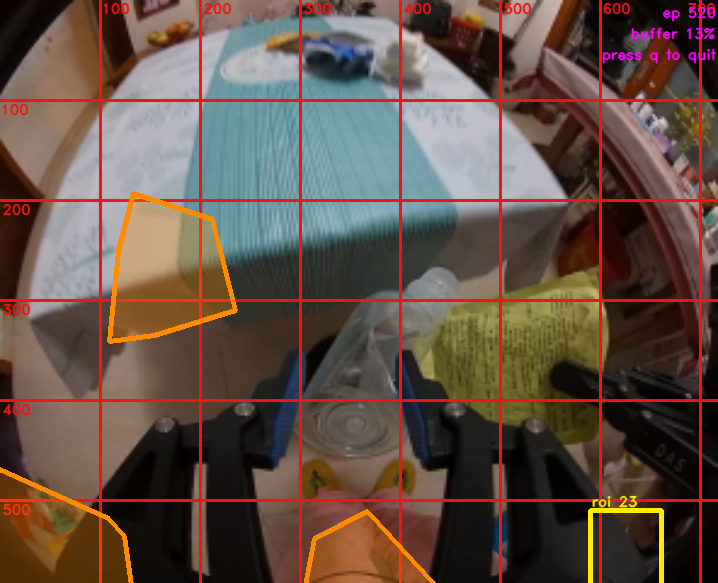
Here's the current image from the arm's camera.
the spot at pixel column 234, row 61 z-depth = 32.7 cm
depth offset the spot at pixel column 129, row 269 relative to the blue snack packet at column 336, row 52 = -10.3 cm
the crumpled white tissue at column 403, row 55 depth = 28.0 cm
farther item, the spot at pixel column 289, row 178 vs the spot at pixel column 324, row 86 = the spot at pixel column 324, row 86
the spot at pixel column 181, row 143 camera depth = 24.0 cm
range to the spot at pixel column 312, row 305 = 29.0 cm
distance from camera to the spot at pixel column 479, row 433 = 6.3 cm
